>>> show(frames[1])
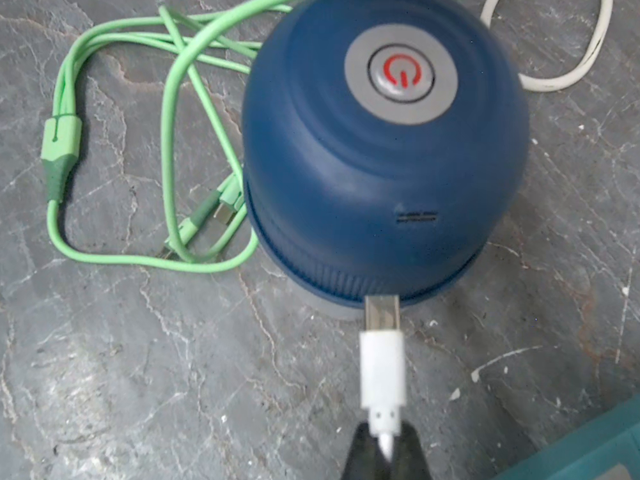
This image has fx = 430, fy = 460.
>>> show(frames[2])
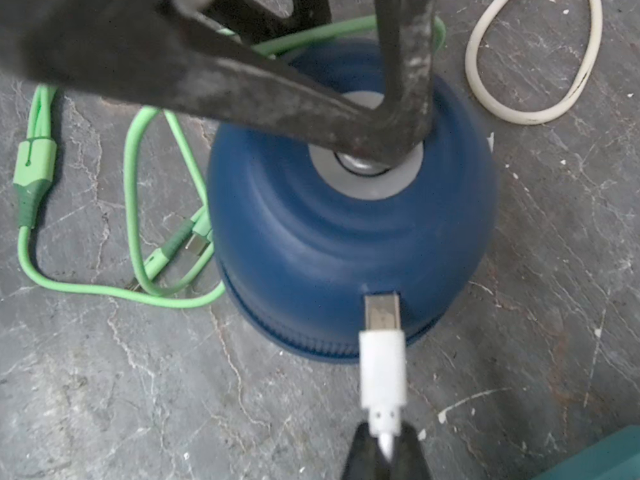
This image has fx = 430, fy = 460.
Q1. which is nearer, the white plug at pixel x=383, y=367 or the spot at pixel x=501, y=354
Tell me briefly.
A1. The white plug at pixel x=383, y=367.

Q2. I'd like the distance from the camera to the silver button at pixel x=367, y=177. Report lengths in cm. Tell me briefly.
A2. Around 9.8 centimeters.

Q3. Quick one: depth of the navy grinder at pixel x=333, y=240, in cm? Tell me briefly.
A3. Its depth is about 9.5 centimeters.

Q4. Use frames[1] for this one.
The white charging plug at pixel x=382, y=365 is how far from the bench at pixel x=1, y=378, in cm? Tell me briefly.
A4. Somewhere around 17.3 centimeters.

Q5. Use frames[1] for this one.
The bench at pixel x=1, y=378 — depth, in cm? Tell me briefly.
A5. It's roughly 19.5 centimeters from the lens.

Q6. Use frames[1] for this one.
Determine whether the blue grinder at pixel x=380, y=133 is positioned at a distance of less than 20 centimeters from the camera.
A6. Yes

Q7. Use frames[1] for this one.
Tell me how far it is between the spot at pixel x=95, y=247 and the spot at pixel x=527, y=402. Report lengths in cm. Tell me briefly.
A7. roughly 20.3 centimeters

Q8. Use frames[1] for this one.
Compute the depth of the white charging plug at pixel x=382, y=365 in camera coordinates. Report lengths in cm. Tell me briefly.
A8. Depth: 8.8 centimeters.

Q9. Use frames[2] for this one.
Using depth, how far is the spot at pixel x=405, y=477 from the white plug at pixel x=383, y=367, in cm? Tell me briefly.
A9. Just about 1.8 centimeters.

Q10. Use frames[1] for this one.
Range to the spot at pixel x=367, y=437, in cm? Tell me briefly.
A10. About 8.9 centimeters.

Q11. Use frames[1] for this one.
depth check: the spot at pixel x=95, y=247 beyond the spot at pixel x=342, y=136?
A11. Yes

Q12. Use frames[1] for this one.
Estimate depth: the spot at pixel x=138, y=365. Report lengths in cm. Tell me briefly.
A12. It's 19.5 centimeters away.

